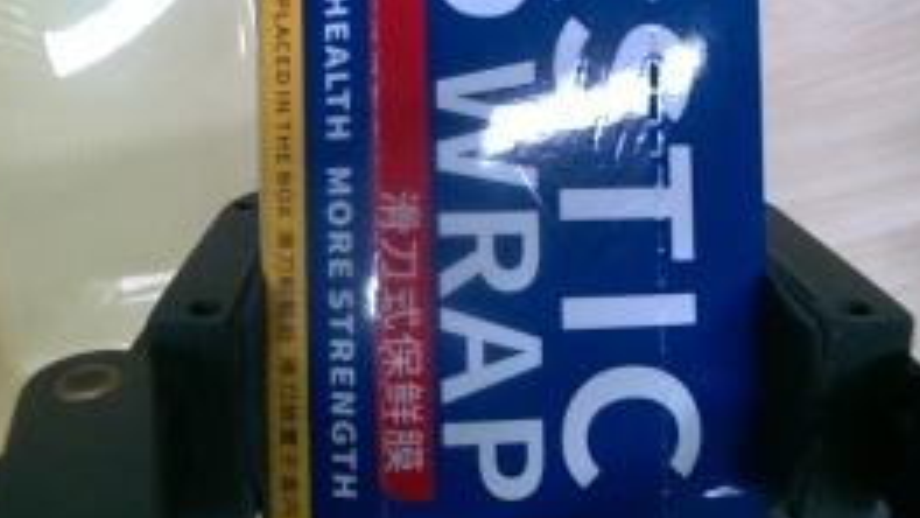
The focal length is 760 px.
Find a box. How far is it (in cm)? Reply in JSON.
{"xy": [515, 246], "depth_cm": 8.0}
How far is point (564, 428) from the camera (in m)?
0.079
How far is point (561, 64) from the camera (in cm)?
8.1
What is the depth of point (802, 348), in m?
0.076
